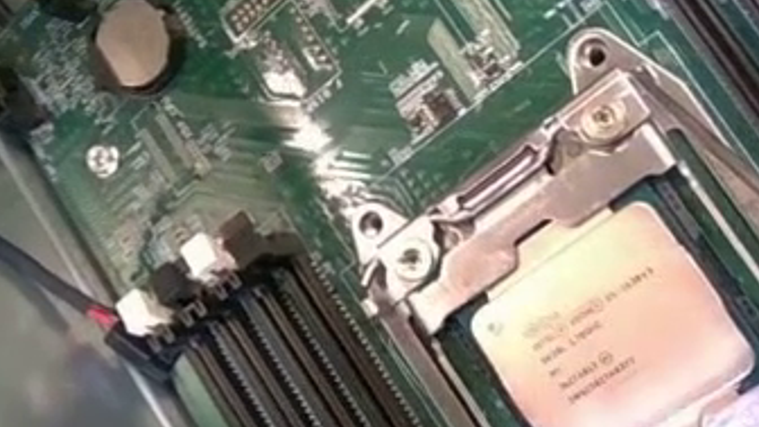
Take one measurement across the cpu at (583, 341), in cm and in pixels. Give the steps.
True span ≈ 4.3 cm
Edges: (507, 389), (701, 268)
Span in the image = √((701 - 507)² + (389 - 268)²) = 229 px
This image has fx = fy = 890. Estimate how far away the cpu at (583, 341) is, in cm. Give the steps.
Distance from the camera = focal length · true span / span in the image = 890 · 4.3 / 229 = 16.7 cm
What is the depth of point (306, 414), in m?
0.20
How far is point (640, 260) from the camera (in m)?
0.17
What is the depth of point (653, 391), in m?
0.17
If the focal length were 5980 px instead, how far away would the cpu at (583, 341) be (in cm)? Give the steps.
Distance from the camera = focal length · true span / span in the image = 5980 · 4.3 / 229 = 112.3 cm
